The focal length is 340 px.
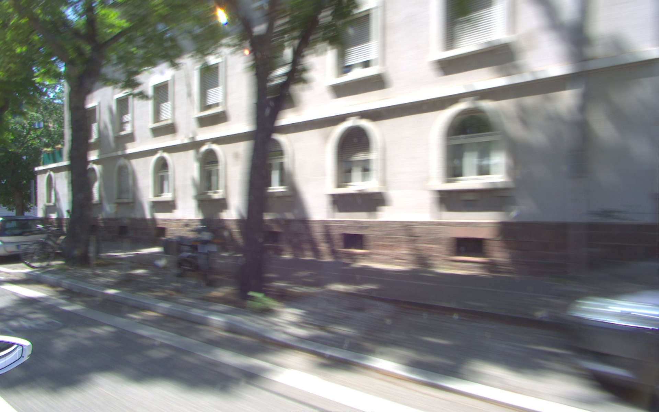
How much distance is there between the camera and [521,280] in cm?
671

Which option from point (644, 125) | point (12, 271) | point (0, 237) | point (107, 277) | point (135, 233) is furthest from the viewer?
point (135, 233)

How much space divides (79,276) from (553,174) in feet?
34.0

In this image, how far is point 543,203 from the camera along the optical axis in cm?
697

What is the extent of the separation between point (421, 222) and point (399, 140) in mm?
2090

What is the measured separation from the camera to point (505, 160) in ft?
24.0

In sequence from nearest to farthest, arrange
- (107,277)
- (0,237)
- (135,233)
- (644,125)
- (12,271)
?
(644,125), (107,277), (12,271), (0,237), (135,233)

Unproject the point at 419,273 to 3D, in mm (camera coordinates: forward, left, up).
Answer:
(7559, -2004, -1322)

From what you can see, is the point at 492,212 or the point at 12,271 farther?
the point at 12,271

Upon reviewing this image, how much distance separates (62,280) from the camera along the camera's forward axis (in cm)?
735

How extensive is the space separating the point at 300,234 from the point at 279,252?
1.01 metres

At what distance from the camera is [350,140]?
31.2 ft

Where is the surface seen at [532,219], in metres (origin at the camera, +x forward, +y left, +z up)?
(7.08, -4.26, -0.14)

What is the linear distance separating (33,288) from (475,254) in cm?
938

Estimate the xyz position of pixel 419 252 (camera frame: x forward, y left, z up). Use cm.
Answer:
(826, -219, -94)

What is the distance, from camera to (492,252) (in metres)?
7.40

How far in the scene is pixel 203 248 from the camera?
7137 mm

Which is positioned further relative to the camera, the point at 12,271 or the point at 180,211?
the point at 180,211

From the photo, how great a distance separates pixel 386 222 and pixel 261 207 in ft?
13.6

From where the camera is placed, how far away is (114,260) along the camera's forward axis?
9477 mm

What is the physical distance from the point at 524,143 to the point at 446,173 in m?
1.72

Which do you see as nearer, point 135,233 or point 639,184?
point 639,184

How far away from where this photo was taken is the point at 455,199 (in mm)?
7909
